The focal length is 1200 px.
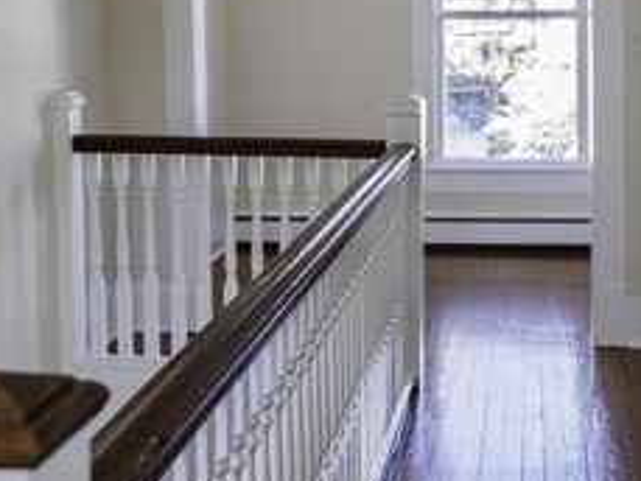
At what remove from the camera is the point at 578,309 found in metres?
5.43

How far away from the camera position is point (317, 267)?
7.18 ft

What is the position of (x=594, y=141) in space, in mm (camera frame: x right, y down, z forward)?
(1087, -392, 4675)

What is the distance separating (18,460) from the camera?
765 millimetres

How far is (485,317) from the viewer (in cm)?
534

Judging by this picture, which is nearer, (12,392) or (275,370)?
(12,392)

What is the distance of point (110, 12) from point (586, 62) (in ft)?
9.67

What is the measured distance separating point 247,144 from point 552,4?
3.10 metres

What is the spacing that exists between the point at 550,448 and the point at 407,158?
993 mm

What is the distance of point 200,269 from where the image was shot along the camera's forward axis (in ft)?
14.2

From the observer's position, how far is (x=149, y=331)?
433cm

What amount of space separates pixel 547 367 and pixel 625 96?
110cm

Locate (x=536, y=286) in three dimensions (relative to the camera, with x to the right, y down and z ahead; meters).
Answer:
(1.07, 0.23, 5.92)

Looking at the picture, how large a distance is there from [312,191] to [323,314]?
175cm

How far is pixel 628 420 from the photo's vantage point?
12.7 feet

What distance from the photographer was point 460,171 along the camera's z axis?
6902 millimetres

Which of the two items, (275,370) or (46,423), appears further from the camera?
(275,370)

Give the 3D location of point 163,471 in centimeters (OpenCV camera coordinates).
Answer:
(-16, 23, 128)

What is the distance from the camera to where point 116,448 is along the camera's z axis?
3.86 ft

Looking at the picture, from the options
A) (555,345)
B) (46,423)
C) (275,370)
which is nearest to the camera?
(46,423)

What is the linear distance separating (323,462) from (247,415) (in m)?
0.67

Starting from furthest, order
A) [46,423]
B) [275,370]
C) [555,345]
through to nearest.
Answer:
1. [555,345]
2. [275,370]
3. [46,423]

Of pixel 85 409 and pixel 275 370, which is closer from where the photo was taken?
pixel 85 409
